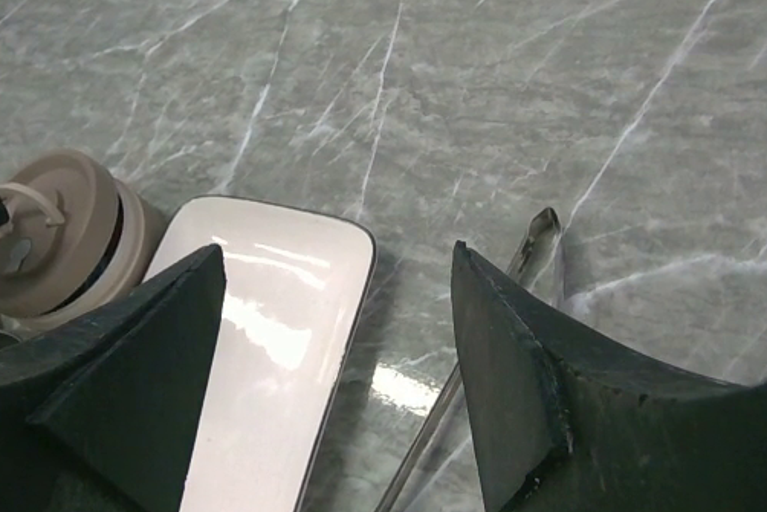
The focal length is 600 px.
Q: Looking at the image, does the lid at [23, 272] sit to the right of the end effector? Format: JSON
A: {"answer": false}
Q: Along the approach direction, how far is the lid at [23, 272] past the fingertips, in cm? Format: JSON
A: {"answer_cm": 11.7}
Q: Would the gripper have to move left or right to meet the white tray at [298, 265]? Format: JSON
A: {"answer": "left"}
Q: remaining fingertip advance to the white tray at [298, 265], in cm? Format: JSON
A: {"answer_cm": 12.6}
